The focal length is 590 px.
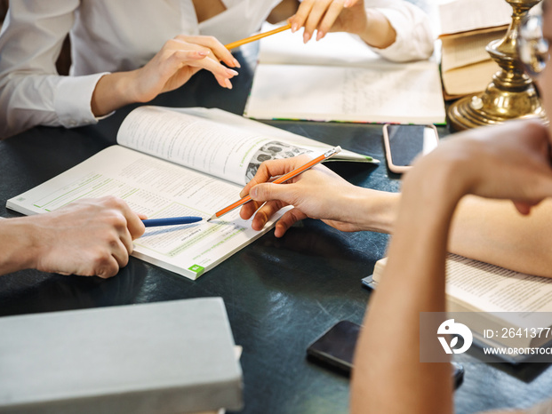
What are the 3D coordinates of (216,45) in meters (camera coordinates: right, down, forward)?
(-0.13, -0.36, 1.34)

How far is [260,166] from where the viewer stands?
3.52 feet

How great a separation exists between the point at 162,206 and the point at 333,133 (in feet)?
1.51

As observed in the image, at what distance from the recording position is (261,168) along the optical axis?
106cm

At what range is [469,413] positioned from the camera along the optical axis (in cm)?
66

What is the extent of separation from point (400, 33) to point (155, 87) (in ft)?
2.20

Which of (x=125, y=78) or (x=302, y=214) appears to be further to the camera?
(x=125, y=78)

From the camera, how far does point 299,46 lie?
5.67 ft

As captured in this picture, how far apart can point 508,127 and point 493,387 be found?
0.99ft

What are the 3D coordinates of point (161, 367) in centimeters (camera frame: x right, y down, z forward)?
(-12, 16, 60)

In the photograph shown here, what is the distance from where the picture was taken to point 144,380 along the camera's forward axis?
0.58 m

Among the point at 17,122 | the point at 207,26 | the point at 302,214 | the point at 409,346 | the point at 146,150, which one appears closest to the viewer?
the point at 409,346

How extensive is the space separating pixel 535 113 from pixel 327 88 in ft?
1.62

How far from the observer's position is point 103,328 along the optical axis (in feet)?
2.14

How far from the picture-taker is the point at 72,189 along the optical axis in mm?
1096

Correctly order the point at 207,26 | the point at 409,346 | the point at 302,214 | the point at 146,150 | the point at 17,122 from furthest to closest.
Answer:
the point at 207,26 > the point at 17,122 > the point at 146,150 > the point at 302,214 > the point at 409,346

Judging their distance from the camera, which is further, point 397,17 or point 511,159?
point 397,17

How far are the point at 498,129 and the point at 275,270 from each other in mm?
393

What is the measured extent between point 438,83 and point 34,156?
3.24 feet

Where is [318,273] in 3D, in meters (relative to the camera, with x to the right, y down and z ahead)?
(0.06, 0.10, 0.90)

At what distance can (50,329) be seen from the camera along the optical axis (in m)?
0.64

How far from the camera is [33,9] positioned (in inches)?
57.4

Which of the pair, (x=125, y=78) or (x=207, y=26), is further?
(x=207, y=26)
